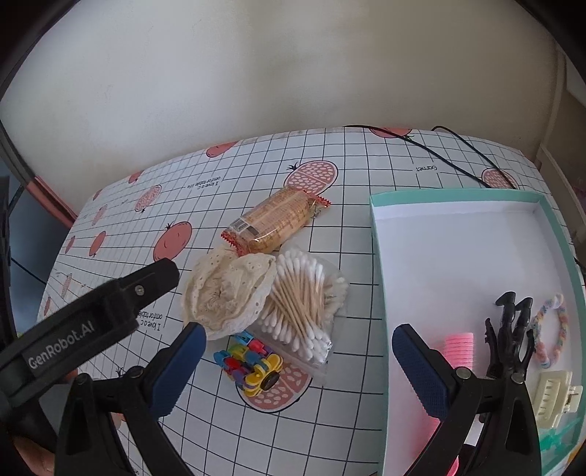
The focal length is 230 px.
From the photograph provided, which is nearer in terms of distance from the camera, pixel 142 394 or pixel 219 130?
pixel 142 394

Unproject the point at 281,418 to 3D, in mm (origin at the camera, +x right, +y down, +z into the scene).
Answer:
(-12, 122, 140)

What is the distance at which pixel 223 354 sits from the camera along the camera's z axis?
5.72 inches

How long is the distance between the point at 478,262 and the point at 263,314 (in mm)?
190

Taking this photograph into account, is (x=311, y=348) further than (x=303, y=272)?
No

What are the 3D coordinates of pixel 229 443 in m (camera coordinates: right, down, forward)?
(-0.056, 0.155, 0.134)

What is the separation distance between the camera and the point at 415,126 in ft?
1.032

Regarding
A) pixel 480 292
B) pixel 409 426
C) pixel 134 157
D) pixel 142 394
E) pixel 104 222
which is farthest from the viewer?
pixel 134 157

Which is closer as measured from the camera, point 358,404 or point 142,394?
point 142,394

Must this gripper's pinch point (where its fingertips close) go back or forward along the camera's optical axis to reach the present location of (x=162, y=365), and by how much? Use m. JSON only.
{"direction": "back", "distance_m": 0.064}

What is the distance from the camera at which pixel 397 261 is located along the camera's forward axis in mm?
176

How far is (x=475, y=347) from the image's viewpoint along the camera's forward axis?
0.123m

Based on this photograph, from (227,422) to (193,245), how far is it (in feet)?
0.651

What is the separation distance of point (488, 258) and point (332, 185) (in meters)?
0.183

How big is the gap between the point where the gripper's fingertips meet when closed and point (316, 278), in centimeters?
4.3

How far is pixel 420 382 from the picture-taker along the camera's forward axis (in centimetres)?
7.1

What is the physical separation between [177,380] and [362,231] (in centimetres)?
18.8

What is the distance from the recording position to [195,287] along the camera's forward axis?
16.2 centimetres

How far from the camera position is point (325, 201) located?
22.3cm

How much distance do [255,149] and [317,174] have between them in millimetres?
131

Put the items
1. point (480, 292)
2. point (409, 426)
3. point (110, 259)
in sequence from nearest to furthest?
point (409, 426), point (480, 292), point (110, 259)

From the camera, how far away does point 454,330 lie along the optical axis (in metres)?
0.136

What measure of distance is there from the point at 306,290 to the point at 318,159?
19.0 cm

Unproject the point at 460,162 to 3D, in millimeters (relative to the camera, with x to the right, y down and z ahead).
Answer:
(214, -125, 216)

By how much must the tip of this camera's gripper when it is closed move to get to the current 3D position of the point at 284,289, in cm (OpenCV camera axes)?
(-0.9, -1.4, 3.4)

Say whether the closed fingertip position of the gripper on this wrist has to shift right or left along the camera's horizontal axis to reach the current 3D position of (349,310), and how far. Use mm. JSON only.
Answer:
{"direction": "right", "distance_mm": 41}

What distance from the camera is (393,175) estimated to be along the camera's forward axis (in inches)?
9.05
